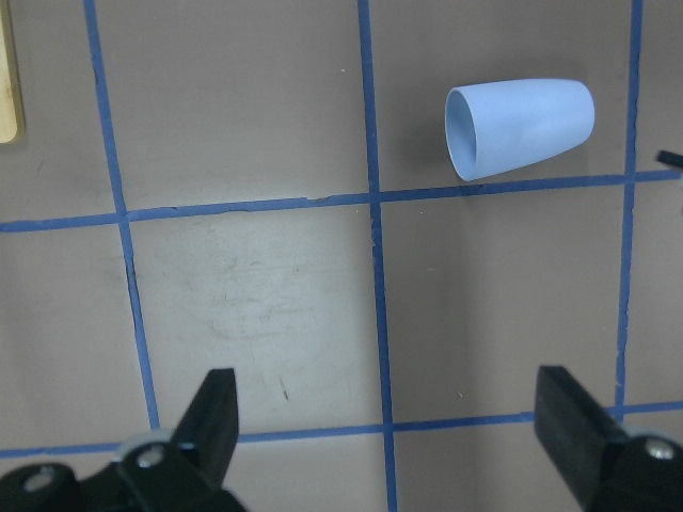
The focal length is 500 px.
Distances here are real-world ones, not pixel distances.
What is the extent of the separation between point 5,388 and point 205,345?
0.209 meters

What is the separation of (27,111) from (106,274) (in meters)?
0.162

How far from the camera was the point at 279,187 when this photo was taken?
464 mm

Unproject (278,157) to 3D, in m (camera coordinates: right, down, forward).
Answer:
(-0.066, -0.089, 0.459)

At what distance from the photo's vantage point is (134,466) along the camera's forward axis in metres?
0.095

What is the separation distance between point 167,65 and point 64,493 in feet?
1.389

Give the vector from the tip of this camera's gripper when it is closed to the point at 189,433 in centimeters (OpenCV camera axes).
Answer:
(-4.7, 0.1, -5.0)

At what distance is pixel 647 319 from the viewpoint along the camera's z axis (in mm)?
496

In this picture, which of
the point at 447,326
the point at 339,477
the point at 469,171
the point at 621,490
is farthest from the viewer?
the point at 339,477

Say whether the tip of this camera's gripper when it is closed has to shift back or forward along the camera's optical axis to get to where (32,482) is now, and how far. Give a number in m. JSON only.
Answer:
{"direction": "back", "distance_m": 0.069}

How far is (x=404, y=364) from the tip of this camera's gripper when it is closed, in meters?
0.353

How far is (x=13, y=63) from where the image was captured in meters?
0.436

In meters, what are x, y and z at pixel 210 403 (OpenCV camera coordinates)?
(-0.034, 0.036, 0.121)

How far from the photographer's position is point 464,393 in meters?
0.509

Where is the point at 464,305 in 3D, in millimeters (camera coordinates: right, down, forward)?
(112, 50, 490)

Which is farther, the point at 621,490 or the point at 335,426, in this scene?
the point at 335,426

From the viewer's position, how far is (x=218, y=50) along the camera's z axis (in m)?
0.440

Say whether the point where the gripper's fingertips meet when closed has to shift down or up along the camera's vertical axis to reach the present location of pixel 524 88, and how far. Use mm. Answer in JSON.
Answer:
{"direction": "up", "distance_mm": 172}

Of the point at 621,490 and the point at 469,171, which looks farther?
the point at 469,171

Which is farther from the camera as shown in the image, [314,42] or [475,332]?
[475,332]

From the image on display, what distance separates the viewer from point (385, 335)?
1.626ft

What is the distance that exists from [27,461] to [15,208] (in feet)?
0.871

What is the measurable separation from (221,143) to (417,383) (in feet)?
0.990

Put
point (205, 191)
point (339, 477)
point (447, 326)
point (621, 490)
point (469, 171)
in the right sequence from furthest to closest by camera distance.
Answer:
point (339, 477) → point (447, 326) → point (205, 191) → point (469, 171) → point (621, 490)

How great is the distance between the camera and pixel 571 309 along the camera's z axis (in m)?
0.493

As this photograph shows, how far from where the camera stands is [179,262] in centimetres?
47.8

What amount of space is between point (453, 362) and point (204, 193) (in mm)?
293
